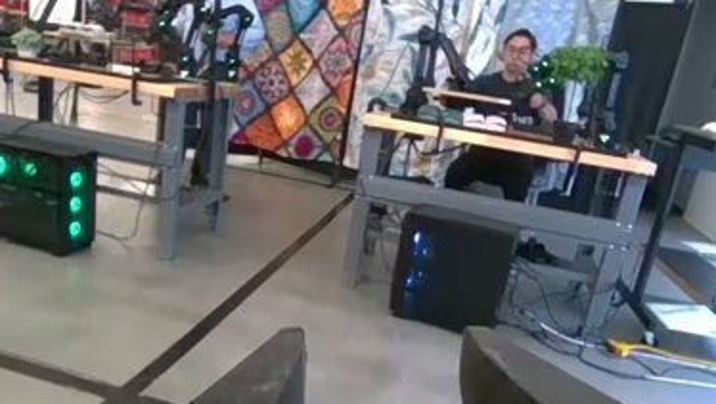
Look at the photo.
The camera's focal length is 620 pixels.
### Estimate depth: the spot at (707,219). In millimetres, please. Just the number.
3947

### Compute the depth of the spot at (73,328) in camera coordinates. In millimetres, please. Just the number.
1728

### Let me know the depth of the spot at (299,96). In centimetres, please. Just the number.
384.4

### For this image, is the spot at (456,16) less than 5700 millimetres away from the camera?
yes

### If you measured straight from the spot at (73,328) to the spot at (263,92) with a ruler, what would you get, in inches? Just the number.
94.3

